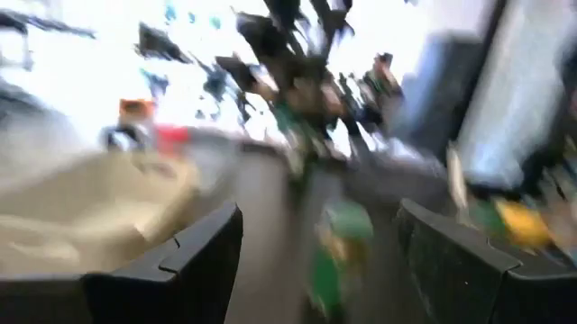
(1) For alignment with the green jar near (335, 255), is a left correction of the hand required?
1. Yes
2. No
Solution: 2
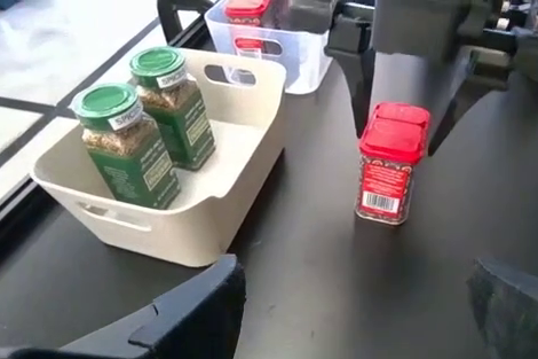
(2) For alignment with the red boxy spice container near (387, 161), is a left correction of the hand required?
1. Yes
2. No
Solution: 2
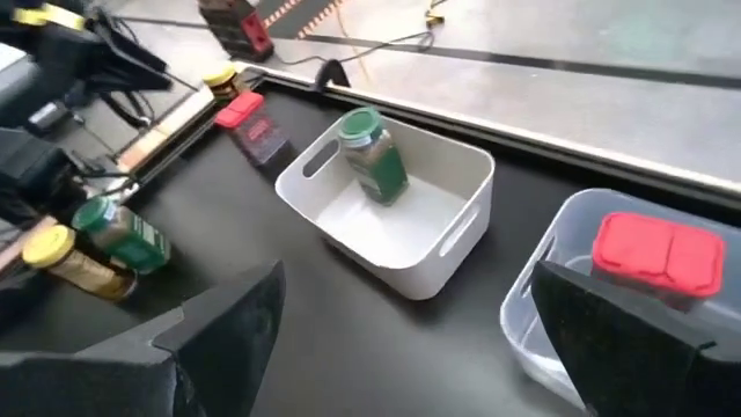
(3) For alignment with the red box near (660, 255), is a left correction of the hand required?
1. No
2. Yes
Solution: 1
